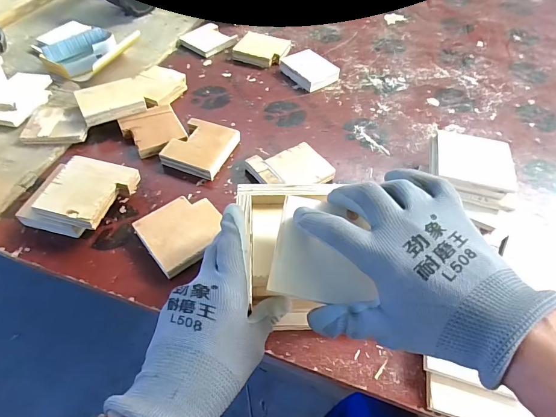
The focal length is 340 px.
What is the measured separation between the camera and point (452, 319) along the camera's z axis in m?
0.209

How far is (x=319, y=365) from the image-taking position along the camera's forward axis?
0.337m

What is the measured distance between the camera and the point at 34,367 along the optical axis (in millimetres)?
967

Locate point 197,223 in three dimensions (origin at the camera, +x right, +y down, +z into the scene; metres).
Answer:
(-0.097, 0.018, 0.408)

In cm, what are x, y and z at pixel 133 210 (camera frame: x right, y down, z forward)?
(-18.6, 0.3, 43.3)

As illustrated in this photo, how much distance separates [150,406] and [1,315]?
107.6cm

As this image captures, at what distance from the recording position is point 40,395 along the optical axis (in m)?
0.966

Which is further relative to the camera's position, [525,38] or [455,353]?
[525,38]

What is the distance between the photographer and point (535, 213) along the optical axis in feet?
1.510

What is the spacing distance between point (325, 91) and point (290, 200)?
36.1 cm

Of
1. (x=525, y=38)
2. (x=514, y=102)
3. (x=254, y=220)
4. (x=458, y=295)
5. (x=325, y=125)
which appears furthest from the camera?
(x=525, y=38)

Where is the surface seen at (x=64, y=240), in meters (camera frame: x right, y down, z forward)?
(-0.257, 0.039, 0.401)

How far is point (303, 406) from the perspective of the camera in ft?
2.953

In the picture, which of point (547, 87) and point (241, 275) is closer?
point (241, 275)

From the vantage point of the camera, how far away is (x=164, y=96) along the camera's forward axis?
0.554 metres

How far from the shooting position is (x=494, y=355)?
0.634ft

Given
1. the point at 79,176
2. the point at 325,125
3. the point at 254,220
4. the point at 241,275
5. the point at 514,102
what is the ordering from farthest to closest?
1. the point at 514,102
2. the point at 325,125
3. the point at 79,176
4. the point at 254,220
5. the point at 241,275

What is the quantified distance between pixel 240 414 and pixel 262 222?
2.297ft

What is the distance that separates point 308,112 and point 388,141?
135mm

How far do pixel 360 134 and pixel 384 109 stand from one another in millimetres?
82

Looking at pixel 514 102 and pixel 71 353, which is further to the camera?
pixel 71 353

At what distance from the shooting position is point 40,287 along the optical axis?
3.497ft

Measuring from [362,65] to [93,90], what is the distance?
1.547 ft
